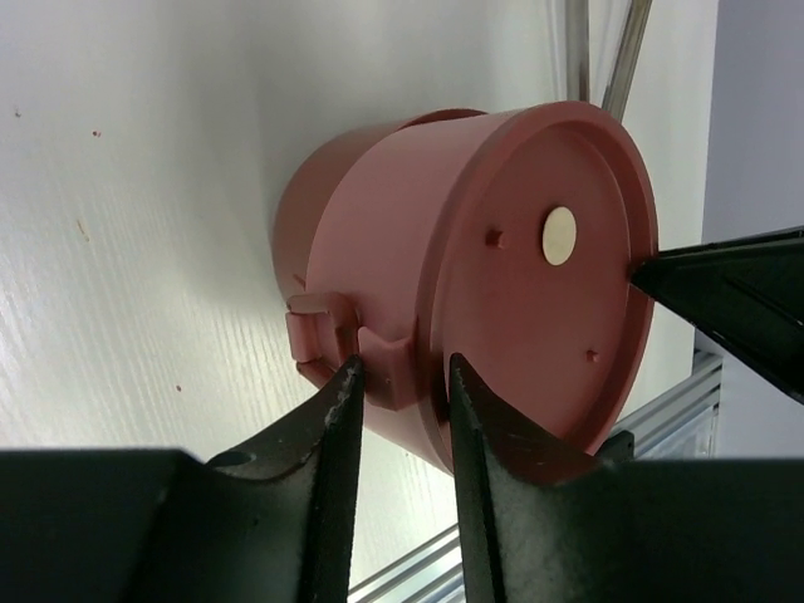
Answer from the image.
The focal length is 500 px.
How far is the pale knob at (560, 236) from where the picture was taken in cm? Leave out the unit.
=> 18.9
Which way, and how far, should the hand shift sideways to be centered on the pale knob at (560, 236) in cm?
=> right by 6.0
